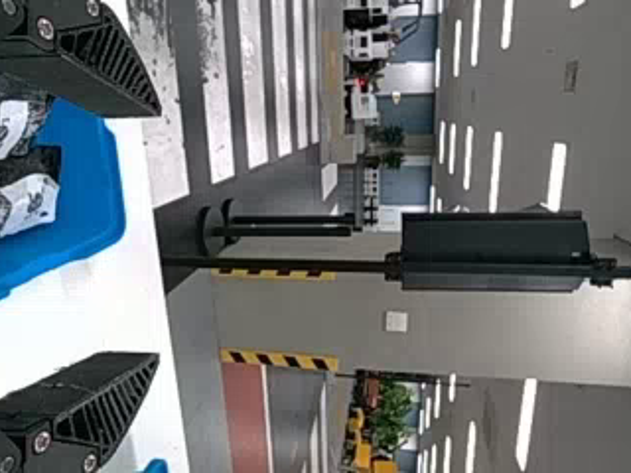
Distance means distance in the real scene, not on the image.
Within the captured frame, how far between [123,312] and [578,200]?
3.905 m

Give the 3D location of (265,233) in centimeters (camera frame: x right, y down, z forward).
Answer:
(-30.8, -1.8, 261.1)

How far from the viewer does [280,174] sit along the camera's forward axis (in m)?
4.383

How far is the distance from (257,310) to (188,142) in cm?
110.5

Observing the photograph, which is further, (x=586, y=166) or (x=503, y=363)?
(x=586, y=166)

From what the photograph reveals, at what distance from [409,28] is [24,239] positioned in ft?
39.699

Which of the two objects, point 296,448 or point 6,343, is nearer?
point 6,343

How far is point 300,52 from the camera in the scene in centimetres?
511.7

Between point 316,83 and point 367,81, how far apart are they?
11.745ft

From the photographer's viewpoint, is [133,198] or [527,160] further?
[527,160]

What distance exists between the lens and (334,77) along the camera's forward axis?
23.199ft

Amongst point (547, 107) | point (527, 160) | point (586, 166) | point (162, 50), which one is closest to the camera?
point (162, 50)

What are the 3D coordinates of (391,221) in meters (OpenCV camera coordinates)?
(2.247, -0.441, 12.694)

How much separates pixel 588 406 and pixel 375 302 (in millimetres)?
2216

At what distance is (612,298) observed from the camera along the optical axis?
2318mm

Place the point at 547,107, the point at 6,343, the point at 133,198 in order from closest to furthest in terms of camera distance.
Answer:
1. the point at 6,343
2. the point at 133,198
3. the point at 547,107

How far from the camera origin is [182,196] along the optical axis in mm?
2331

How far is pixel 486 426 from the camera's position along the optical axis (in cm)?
614.1

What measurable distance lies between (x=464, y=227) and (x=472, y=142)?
6636 mm

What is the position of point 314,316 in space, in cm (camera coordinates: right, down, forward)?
(-0.7, 49.7, 265.9)

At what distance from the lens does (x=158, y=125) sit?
81.56 inches

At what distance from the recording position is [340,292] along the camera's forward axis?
259.2cm

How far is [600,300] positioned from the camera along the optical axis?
2334mm
